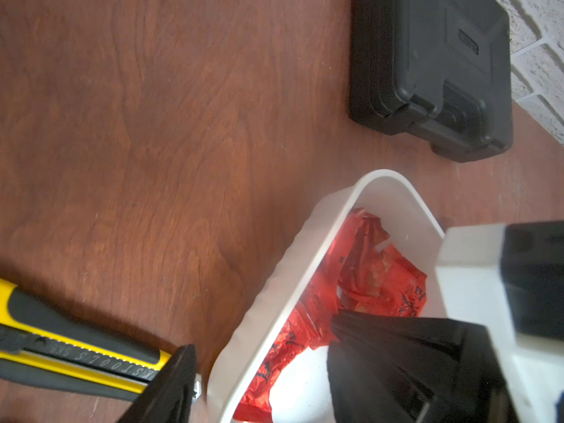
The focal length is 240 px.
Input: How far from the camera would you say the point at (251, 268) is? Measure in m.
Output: 0.206 m
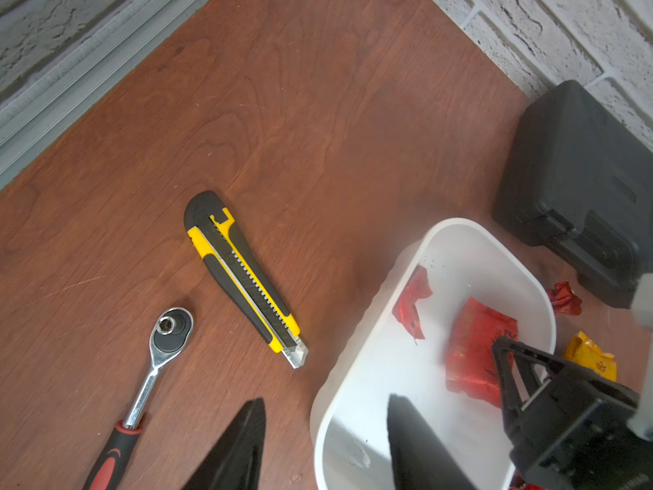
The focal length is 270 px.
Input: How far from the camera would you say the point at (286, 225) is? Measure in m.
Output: 0.274 m
